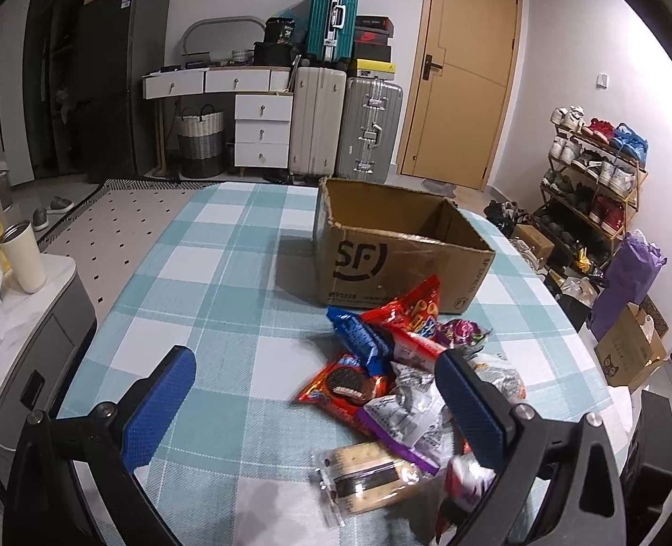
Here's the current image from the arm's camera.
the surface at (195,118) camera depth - 1.41 m
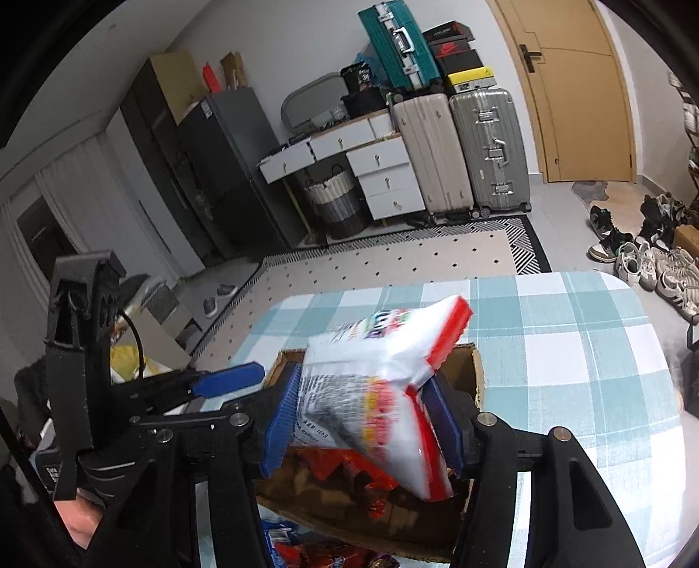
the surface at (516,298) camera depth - 0.33 m
